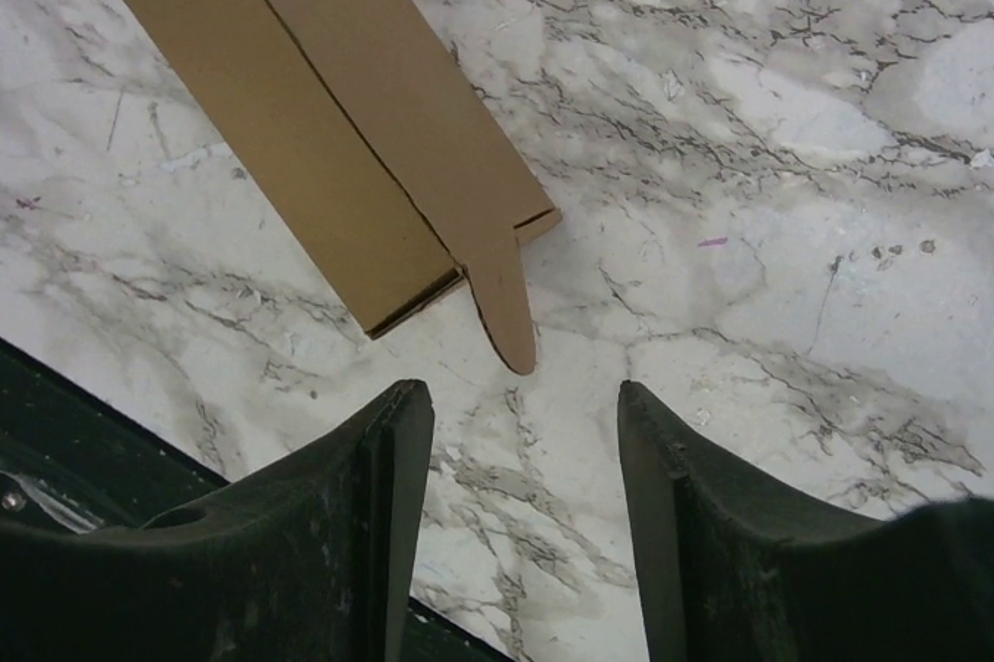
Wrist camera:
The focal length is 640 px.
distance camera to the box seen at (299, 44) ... 173 millimetres.
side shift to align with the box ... Left by 61 millimetres.
